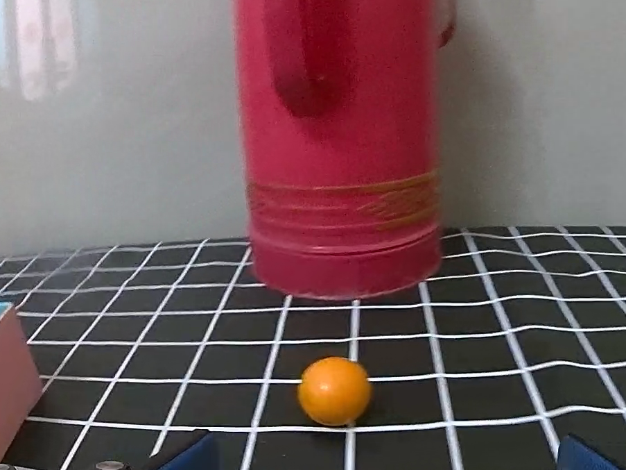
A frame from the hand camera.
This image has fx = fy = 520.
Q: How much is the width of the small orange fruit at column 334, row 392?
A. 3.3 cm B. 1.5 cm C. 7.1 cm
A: A. 3.3 cm
